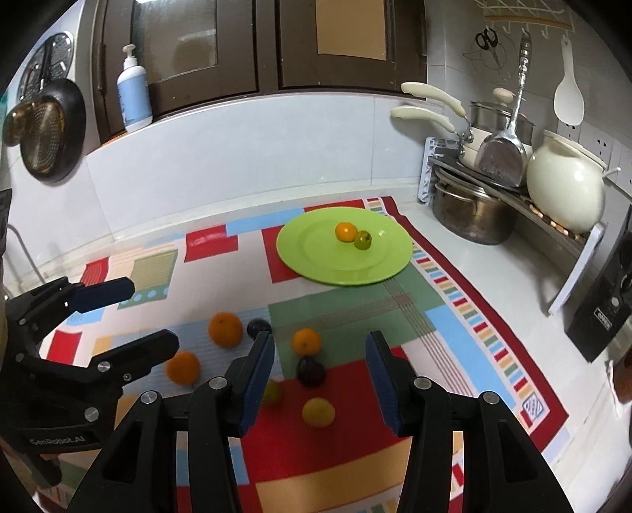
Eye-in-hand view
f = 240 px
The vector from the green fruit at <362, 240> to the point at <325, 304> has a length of 131 mm.
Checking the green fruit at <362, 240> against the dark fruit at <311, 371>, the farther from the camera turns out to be the green fruit.
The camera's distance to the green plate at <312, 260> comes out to 368 mm.
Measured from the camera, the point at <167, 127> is 308 mm away.
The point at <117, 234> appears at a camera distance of 387 mm.
